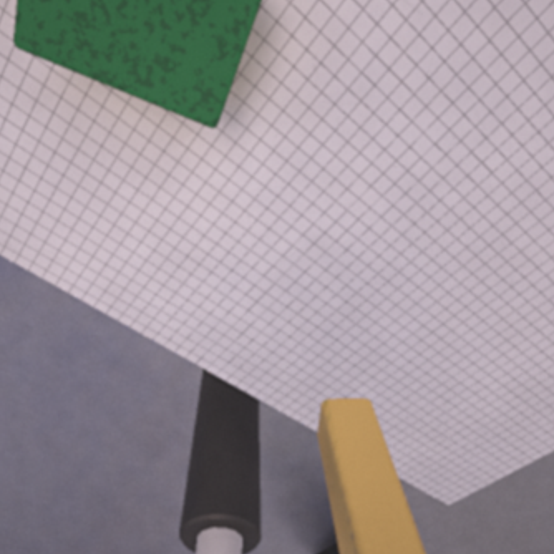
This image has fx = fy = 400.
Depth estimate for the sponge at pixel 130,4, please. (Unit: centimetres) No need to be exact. 16 cm.
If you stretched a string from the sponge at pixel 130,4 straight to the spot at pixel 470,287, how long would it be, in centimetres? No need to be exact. 27 cm.
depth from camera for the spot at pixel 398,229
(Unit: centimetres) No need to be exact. 27 cm.
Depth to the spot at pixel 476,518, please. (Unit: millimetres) 2216 mm.
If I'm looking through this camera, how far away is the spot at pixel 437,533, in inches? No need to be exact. 90 in.
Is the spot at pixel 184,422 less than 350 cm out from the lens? Yes.
